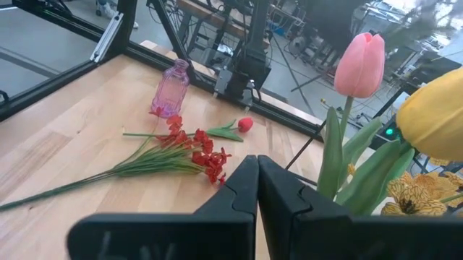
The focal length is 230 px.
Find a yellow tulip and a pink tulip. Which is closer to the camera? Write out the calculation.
Yellow tulip: at (434, 118), depth ≈ 9.5 cm
Pink tulip: at (359, 64), depth ≈ 15.9 cm
Comparison: 9.5 < 15.9
Answer: yellow tulip
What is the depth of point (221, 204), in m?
0.06
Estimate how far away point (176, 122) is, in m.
0.47
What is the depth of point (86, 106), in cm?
44.8
